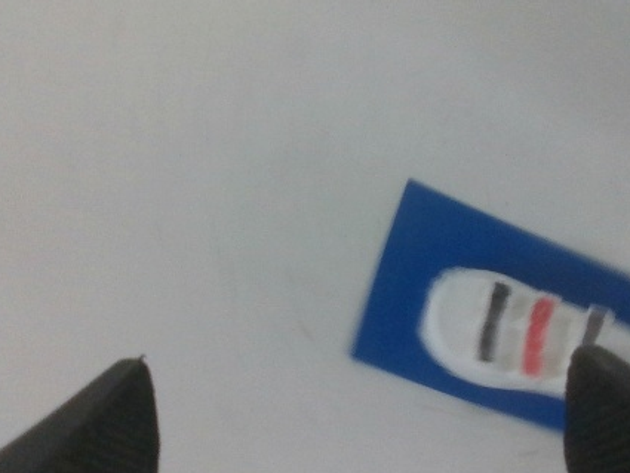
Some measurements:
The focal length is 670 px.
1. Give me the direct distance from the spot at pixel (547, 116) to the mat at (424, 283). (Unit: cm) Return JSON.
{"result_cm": 12.4}
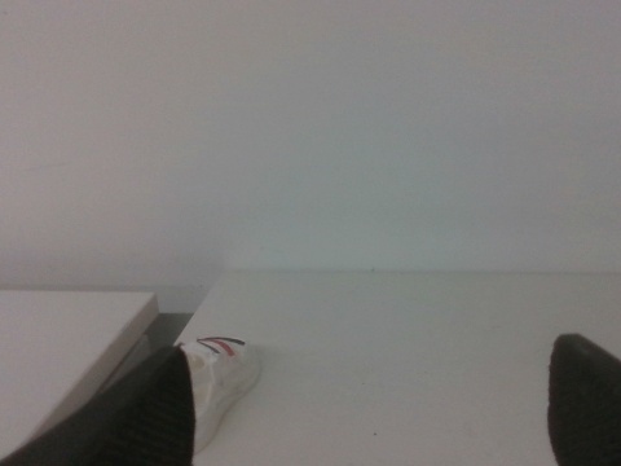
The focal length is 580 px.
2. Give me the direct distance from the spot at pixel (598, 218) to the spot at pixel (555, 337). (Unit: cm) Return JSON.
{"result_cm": 16.6}
